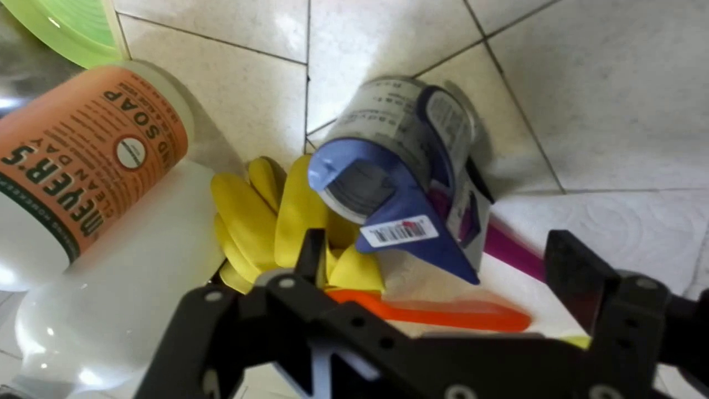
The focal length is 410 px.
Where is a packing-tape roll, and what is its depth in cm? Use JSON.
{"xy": [392, 172], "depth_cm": 15.5}
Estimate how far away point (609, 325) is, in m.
0.090
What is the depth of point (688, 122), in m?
0.162
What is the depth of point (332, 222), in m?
0.222
